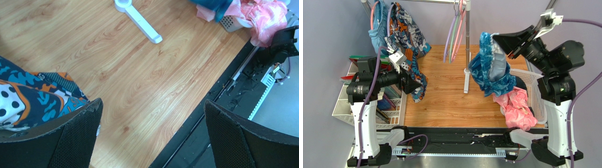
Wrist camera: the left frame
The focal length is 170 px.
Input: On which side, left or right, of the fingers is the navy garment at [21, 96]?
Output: Hmm, left.
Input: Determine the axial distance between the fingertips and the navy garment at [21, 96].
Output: That'd be 62 mm.
